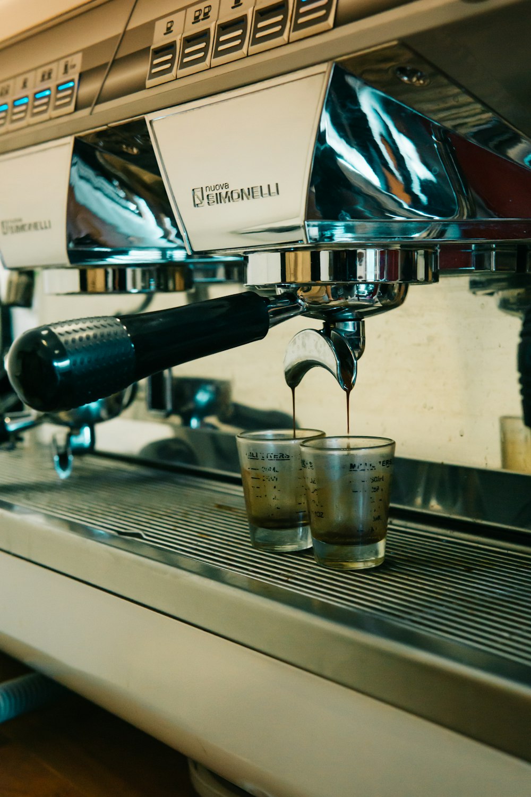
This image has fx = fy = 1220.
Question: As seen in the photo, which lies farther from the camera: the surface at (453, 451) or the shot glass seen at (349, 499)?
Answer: The surface at (453, 451)

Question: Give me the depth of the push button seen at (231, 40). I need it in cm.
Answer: 57.9 cm

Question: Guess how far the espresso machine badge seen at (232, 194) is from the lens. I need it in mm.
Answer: 598 mm

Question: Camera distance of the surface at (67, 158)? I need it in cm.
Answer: 70.7 cm

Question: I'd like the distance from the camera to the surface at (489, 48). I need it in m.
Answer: 0.497 m

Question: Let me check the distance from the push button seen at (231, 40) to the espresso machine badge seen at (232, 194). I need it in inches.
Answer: 2.9 in

